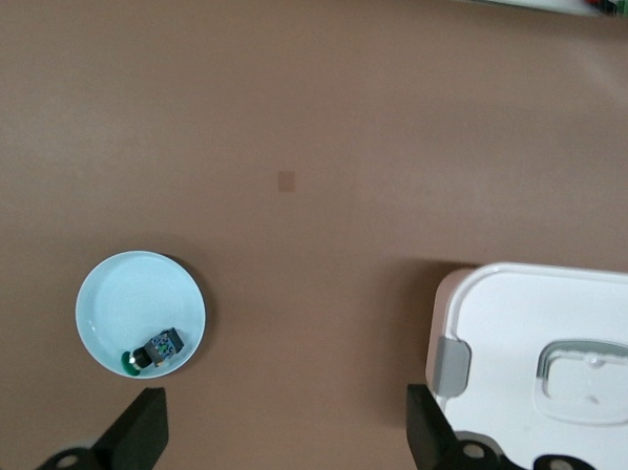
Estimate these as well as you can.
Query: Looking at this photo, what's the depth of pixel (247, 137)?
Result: approx. 23 in
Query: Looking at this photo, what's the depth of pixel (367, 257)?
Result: approx. 23 in
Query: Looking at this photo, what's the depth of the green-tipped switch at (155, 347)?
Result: approx. 22 in
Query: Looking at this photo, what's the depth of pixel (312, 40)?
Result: approx. 23 in
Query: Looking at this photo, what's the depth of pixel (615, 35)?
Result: approx. 23 in
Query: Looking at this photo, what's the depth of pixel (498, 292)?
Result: approx. 17 in
